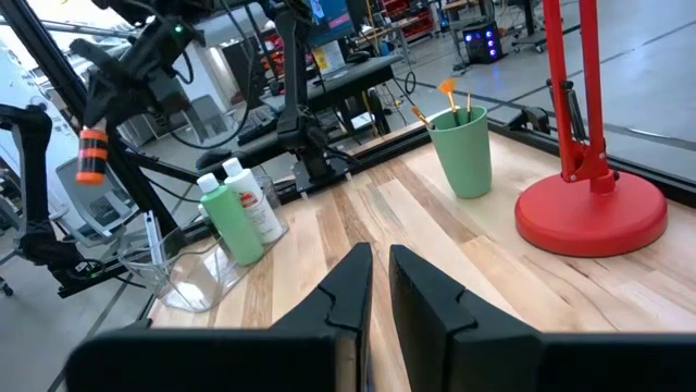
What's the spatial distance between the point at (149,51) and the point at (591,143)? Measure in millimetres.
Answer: 579 mm
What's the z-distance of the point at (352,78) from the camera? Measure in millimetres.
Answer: 1229 mm
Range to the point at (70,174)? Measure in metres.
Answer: 2.785 m
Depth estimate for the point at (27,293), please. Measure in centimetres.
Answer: 329.6 cm
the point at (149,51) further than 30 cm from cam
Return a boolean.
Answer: true
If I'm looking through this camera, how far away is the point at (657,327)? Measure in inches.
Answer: 11.3 in
